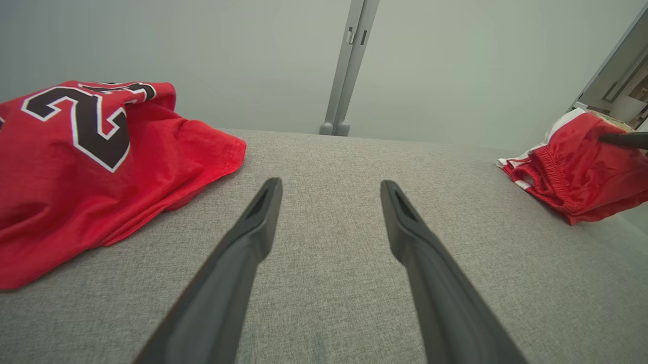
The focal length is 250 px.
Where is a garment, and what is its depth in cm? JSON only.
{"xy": [109, 161], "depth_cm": 16.2}
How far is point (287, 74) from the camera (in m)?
0.585
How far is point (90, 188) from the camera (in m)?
0.158
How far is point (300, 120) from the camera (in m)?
0.682
